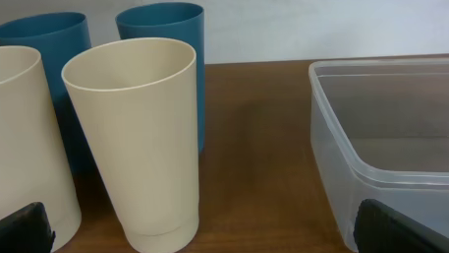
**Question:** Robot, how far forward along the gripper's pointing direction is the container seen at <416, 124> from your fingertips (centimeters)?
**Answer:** Roughly 25.9 cm ahead of the tips.

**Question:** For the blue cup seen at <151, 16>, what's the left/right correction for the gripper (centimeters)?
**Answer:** It comes to 5.9 cm left.

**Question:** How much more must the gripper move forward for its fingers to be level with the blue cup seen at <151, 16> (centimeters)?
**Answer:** Estimated 28.2 cm.

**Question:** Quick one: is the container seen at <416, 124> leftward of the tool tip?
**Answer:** No.

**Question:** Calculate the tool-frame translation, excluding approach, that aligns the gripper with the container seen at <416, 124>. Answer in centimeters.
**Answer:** You'd move 25.1 cm right and 11.5 cm down.

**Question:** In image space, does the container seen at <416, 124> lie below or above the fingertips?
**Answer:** The container seen at <416, 124> appears above the fingertips in the frame.

